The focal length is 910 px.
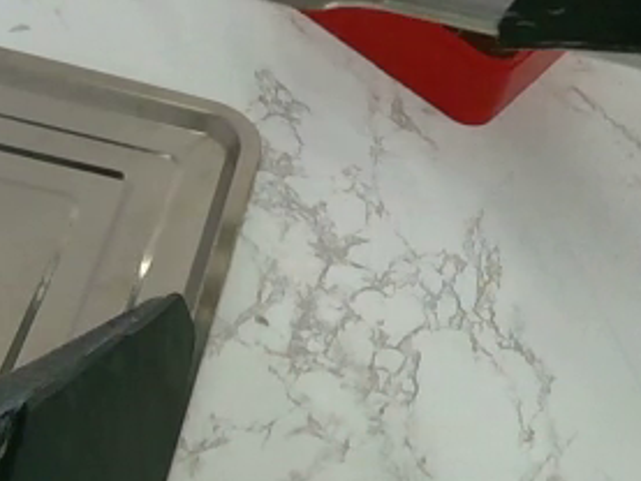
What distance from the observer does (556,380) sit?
49.9 cm

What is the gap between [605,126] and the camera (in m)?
0.632

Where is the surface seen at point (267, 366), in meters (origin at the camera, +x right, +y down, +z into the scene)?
(-0.026, 0.064, 0.477)

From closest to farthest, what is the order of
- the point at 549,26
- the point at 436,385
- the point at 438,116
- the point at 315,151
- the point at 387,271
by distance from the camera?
the point at 549,26
the point at 436,385
the point at 387,271
the point at 315,151
the point at 438,116

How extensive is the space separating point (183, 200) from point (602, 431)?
267 mm

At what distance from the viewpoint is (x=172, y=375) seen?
0.146m

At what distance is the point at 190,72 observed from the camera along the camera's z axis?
592 mm

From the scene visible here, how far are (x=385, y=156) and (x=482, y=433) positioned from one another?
19.2 centimetres

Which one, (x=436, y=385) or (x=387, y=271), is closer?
(x=436, y=385)

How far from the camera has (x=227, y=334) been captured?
0.485 m

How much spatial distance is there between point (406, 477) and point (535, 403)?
0.287 feet

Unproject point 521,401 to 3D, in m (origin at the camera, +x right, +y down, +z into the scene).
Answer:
(0.110, 0.088, 0.488)

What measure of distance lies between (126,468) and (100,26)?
517 mm

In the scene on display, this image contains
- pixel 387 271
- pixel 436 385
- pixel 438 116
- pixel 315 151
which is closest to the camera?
pixel 436 385

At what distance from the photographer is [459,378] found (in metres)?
0.491

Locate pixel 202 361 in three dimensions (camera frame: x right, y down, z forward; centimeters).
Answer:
(-5.8, 6.1, 47.3)

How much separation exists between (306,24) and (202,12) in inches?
2.80

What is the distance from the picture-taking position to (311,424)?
46.2 cm

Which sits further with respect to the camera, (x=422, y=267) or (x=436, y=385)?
(x=422, y=267)

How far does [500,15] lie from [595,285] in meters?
0.233

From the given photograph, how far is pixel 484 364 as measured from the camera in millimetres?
499

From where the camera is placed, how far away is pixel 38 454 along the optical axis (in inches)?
4.00

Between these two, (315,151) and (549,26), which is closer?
(549,26)
